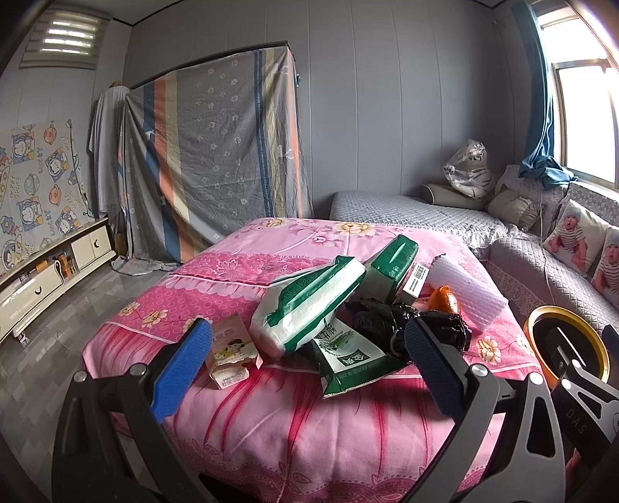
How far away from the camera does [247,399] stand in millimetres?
199

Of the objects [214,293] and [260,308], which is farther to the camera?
[214,293]

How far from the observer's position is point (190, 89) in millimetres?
1292

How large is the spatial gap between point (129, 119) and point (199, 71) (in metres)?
0.78

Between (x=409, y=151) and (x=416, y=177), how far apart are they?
0.813 ft

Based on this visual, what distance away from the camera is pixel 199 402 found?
0.19 metres

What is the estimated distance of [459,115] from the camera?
163.0cm

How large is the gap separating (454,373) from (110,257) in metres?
2.67

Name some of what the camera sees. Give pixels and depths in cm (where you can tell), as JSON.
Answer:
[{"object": "flat green packet", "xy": [349, 360], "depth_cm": 21.2}, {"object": "low white cabinet", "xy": [45, 271]}, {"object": "crumpled black bag", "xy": [402, 321]}, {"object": "pink flowered cloth", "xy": [294, 417], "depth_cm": 17.9}, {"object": "grey daybed", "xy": [406, 209]}, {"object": "green box", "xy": [390, 263], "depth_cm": 33.2}]

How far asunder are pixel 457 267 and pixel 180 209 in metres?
1.82

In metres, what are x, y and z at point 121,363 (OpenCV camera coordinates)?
(-0.263, 0.156, 0.227)

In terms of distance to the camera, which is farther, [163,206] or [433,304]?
[163,206]

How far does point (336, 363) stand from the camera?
8.09 inches

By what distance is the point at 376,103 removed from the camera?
171.5 centimetres

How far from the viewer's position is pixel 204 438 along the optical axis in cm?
15.3

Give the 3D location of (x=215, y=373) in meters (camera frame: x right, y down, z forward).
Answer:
(-0.096, 0.126, 0.208)

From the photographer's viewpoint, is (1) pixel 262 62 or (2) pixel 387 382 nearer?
(2) pixel 387 382

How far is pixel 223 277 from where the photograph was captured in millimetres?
461
